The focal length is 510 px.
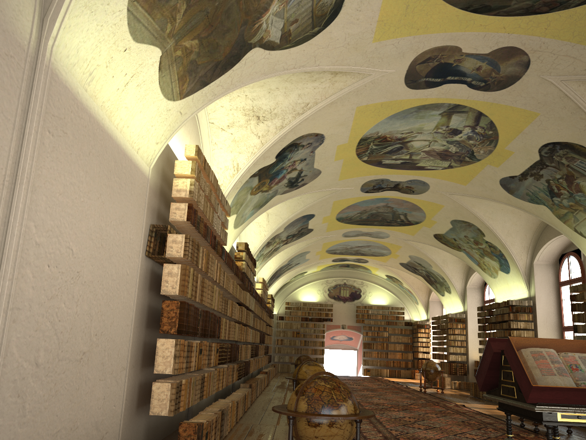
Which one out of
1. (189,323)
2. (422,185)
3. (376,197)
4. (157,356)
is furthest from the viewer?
(376,197)

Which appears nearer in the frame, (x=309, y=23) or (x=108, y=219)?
(x=108, y=219)

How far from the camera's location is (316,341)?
35371mm

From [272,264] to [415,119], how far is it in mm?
15557

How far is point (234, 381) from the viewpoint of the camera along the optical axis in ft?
46.2

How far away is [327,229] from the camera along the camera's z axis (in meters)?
24.0

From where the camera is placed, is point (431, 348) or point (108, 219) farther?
point (431, 348)

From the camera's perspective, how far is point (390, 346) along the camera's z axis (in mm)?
35271

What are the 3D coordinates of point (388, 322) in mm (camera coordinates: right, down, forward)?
(6732, 6502, 35635)

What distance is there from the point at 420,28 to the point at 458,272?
1983 centimetres

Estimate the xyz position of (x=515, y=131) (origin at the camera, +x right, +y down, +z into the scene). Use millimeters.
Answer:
(5584, -2469, 12712)

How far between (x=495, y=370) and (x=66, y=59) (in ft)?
21.1

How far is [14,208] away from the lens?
407 cm

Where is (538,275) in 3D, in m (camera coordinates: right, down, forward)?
(9.34, 1.71, 19.27)

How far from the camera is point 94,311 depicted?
566cm

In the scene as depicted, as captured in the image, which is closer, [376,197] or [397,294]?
[376,197]

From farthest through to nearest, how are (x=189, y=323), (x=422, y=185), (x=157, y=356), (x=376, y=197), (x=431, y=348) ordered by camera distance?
(x=431, y=348)
(x=376, y=197)
(x=422, y=185)
(x=189, y=323)
(x=157, y=356)

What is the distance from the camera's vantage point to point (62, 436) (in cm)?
499

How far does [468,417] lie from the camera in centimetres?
1410

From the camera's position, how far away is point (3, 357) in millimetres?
3940

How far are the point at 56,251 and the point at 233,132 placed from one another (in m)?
7.15

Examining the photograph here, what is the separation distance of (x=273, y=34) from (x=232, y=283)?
671cm

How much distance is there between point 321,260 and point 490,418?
1907 centimetres
